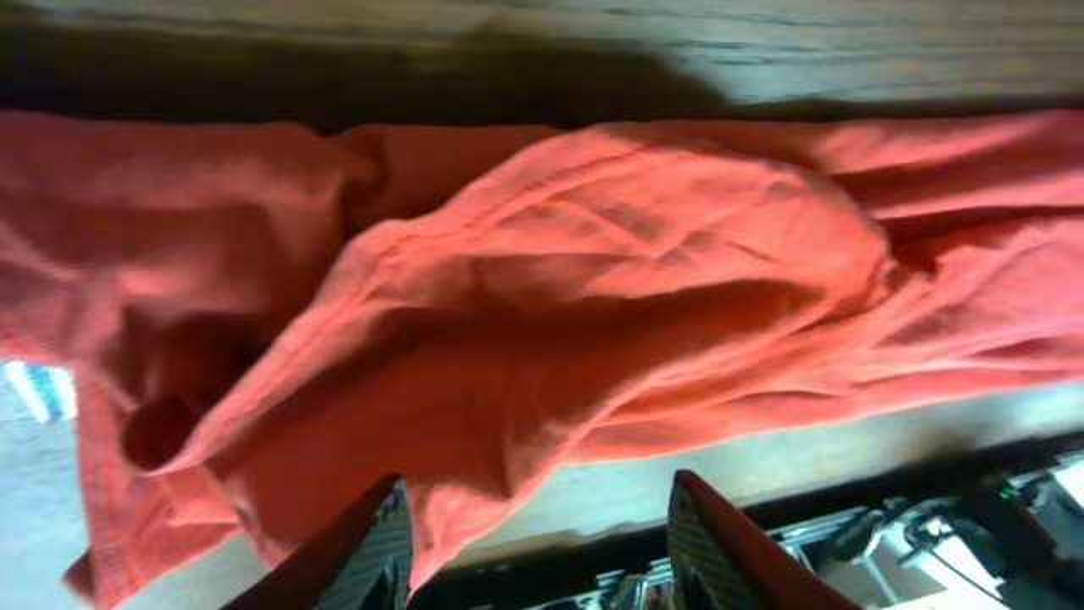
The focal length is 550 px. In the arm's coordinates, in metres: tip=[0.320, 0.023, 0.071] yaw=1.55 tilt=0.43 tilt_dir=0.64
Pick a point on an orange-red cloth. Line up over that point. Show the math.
Orange-red cloth: pixel (471, 305)
Going straight down, the gripper lands at: (469, 253)
Offset right in the picture ≈ -0.002 m
Offset up in the picture ≈ -0.020 m
Picture right, in the arm's axes = (cos(yaw), sin(yaw)) = (cos(1.55), sin(1.55)) = (0.021, 1.000)
Picture up, in the arm's axes = (-sin(yaw), cos(yaw)) = (-1.000, 0.021)
Move = offset right · picture right + offset up · picture up = -0.002 · (0.021, 1.000) + (-0.020) · (-1.000, 0.021) = (0.020, -0.002) m
Target = tip + move = (0.320, 0.023) + (0.020, -0.002) = (0.340, 0.021) m
Distance to move = √(0.020² + (-0.002)²) = 0.02010 m
Already lined up (within 0.02 m)? 0.02010 ≥ 0.02, so no
